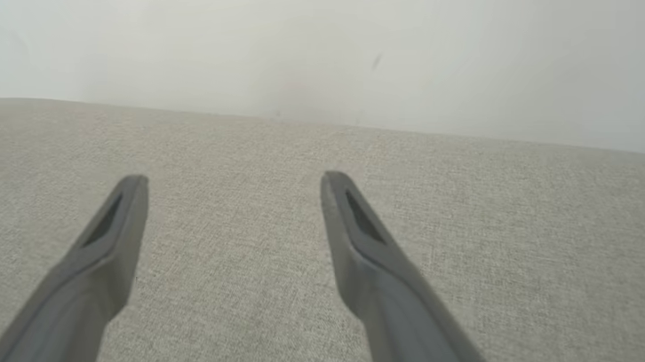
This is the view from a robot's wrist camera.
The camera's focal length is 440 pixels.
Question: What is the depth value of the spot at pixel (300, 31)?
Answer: 18.6 inches

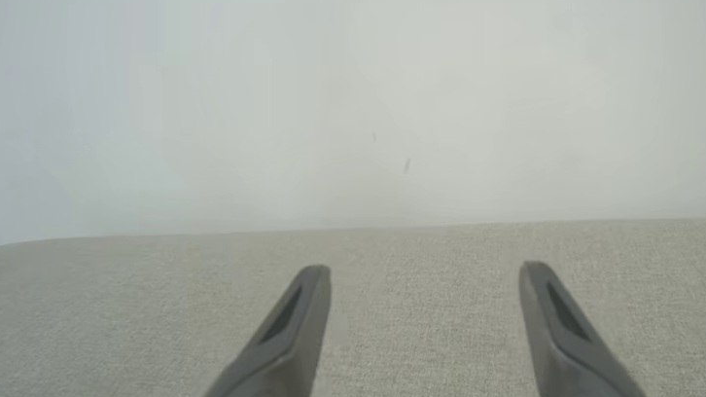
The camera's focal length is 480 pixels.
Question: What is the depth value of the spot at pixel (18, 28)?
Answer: 24.7 inches

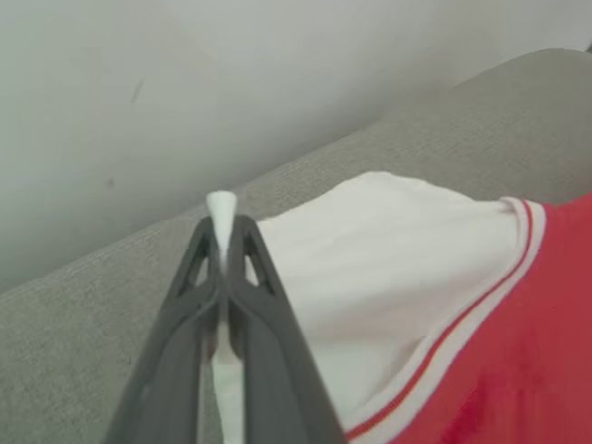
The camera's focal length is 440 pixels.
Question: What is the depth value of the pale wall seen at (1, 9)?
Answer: 7.7 inches

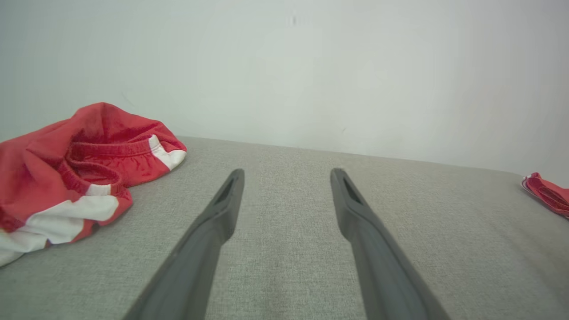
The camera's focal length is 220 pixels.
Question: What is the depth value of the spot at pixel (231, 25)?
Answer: 18.9 inches

